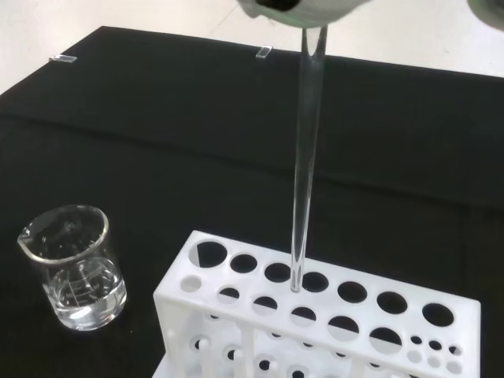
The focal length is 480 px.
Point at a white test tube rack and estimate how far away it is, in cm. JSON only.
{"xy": [327, 326], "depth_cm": 34.4}
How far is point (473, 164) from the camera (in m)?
0.615
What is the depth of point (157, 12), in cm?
287.5
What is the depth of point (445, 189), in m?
0.578
